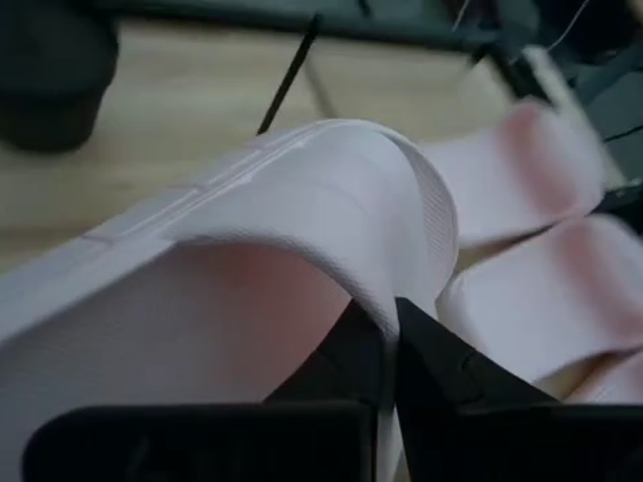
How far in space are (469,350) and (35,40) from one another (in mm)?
379

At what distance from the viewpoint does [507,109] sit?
0.721 meters

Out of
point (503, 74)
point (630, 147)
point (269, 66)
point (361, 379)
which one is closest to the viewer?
point (361, 379)

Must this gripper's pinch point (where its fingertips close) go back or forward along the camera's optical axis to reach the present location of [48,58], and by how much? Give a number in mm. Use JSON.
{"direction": "forward", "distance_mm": 211}

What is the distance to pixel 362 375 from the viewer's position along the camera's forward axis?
6.6 centimetres

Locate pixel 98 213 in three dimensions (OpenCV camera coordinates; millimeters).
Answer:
(-191, -24, 380)

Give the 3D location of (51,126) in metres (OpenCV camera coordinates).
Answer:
(-0.207, -0.088, 0.341)

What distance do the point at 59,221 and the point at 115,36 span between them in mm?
156

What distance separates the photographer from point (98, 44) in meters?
0.339

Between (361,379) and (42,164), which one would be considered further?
(42,164)

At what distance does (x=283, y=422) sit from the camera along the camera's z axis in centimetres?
3.5

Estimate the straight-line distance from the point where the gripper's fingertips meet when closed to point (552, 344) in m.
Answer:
0.287

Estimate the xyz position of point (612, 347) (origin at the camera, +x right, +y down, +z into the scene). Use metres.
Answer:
(0.244, 0.089, 0.348)

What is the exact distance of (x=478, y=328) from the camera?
0.321 meters

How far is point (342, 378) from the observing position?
0.211ft

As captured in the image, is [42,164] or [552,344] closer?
[552,344]

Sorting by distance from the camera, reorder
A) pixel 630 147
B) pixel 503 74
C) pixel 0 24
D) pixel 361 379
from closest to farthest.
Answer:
pixel 361 379 < pixel 0 24 < pixel 503 74 < pixel 630 147

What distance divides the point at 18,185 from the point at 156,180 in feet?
0.350

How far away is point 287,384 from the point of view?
63mm

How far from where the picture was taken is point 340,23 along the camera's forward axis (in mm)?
606

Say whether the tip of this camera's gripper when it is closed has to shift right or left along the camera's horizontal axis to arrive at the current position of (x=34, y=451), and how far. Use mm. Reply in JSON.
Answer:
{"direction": "left", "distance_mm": 39}

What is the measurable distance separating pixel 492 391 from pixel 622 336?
371 millimetres

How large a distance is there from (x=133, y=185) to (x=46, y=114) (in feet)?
0.308

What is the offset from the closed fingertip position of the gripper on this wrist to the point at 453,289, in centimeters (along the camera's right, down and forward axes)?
(8.9, 1.8, 22.6)

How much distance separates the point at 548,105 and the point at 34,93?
77.4 centimetres

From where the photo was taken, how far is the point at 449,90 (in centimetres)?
67.5

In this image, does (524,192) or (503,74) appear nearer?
(524,192)
